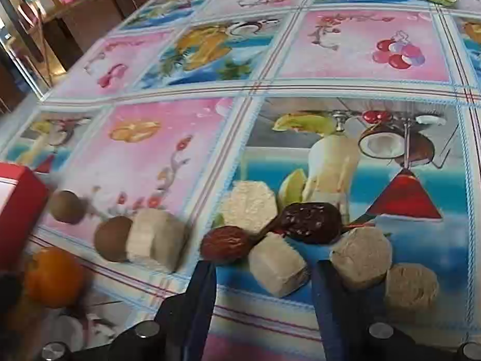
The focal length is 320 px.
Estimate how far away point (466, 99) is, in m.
0.164
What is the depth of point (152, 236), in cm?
13.5
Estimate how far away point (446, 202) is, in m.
0.131
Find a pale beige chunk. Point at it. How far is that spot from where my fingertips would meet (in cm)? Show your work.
Where the fingertips would meet: at (264, 278), depth ≈ 12.9 cm
Pale beige chunk: at (278, 268), depth ≈ 12.0 cm
Forward = object depth - fingertip depth = 12.0 - 12.9 = -0.9 cm
Right of the fingertips ≈ 0.5 cm
Down from the fingertips ≈ -0.7 cm
Distance = sqrt(forward^2 + right^2 + down^2) = sqrt((-0.9)^2 + 0.5^2 + (-0.7)^2) = 1.2 cm
